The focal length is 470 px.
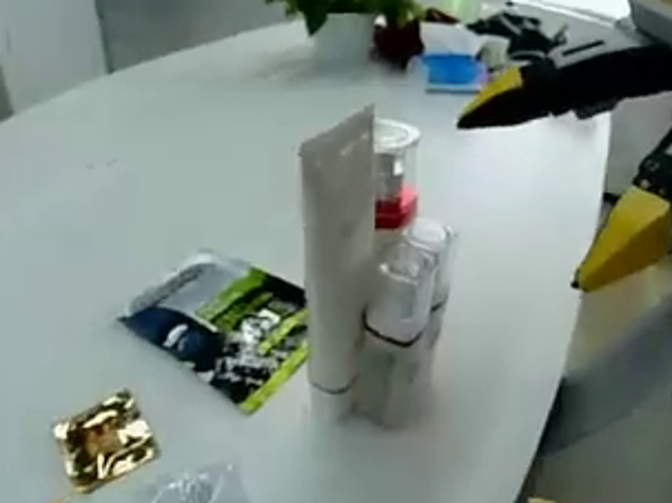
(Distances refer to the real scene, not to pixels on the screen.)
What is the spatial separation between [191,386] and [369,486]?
140 mm

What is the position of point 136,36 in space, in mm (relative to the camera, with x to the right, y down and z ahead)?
(-1350, -1576, 2878)

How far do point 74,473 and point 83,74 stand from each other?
291.3 centimetres

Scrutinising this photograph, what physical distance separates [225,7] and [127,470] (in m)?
2.902

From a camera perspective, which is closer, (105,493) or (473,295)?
(105,493)

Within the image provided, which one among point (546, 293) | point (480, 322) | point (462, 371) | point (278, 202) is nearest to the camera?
point (462, 371)

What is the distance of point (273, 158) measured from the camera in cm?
59.8

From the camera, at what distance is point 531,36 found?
1216 mm

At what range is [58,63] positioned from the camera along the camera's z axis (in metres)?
2.279

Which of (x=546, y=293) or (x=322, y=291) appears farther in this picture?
(x=546, y=293)

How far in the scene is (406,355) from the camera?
0.240m

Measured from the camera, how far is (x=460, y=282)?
400 mm

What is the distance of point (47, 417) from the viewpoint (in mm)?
272

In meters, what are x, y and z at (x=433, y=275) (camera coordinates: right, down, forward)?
(0.049, 0.011, 0.232)

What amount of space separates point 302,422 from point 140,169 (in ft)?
1.444

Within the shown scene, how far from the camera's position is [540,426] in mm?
280

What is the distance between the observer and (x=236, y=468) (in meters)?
0.255

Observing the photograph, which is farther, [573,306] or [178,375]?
[573,306]

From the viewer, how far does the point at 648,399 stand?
250mm

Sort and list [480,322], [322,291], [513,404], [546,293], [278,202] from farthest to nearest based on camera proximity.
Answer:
[278,202]
[546,293]
[480,322]
[513,404]
[322,291]

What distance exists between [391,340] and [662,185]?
0.150 m

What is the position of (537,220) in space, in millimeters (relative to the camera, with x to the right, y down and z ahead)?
(225, -39, 492)

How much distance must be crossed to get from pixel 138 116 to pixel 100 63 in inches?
91.58
